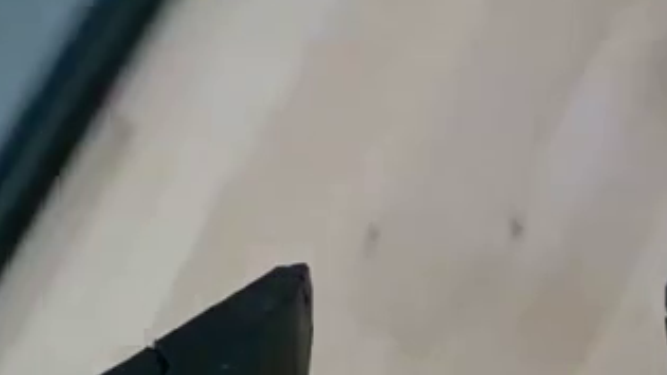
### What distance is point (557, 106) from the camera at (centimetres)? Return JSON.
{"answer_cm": 23.8}

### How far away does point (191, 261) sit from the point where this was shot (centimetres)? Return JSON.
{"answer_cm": 27.4}

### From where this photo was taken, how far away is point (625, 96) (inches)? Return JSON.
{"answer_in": 9.1}

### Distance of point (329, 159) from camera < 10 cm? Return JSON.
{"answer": false}

